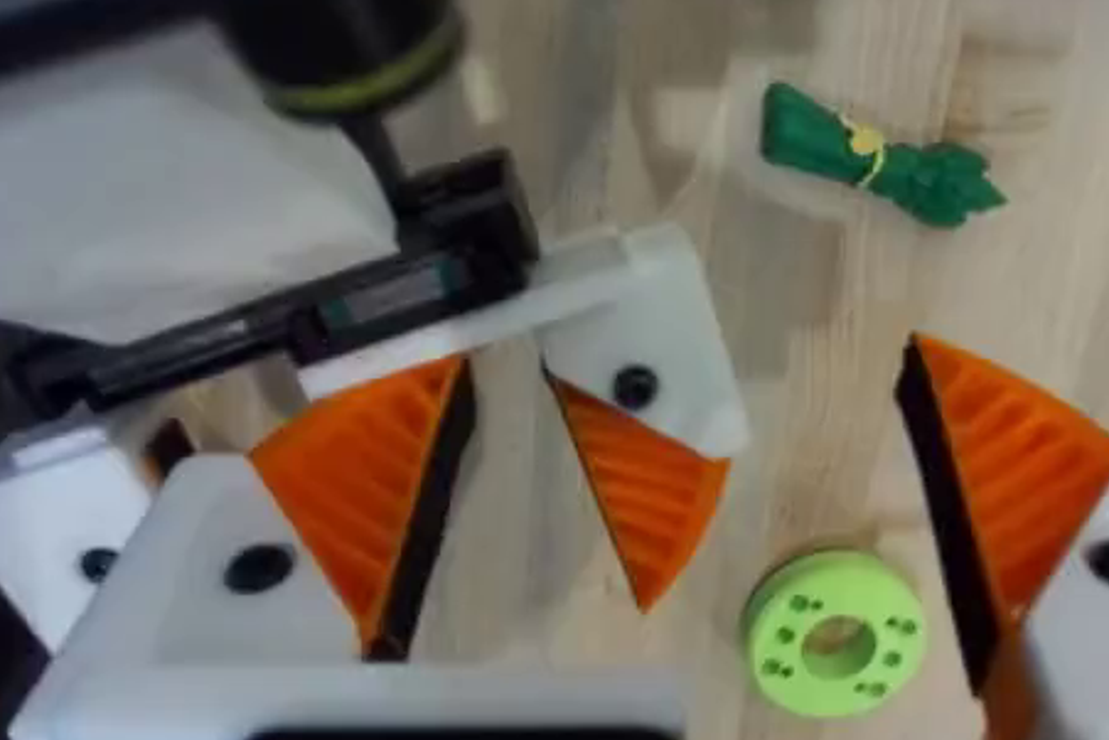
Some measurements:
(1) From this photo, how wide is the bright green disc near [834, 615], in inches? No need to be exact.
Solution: 3 in.
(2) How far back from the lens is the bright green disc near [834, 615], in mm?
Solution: 452 mm.
